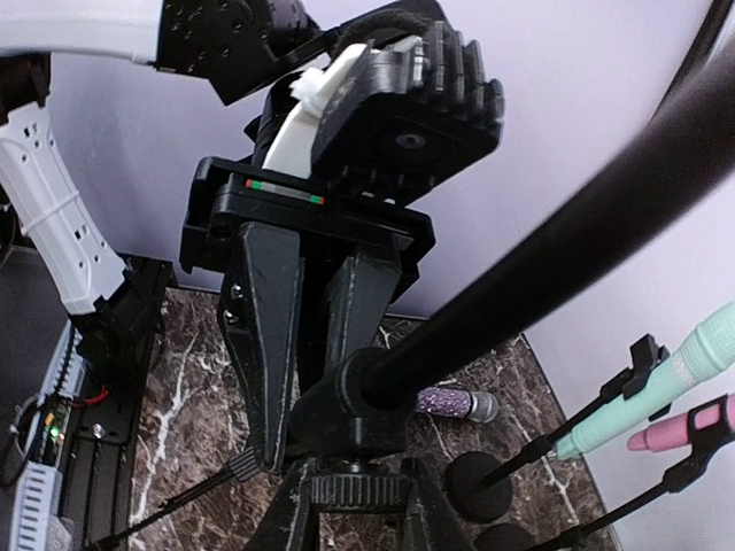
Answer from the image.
Using depth, how far is pixel x=14, y=246 from pixel x=122, y=207? [millimeters] Roughly is fine.
=> 212
Say the depth of pixel x=541, y=109. [millimeters] Roughly is fine.
=> 515
Distance of pixel x=84, y=169 relative to pixel x=206, y=256? [millimeters] Roughly is fine.
=> 473
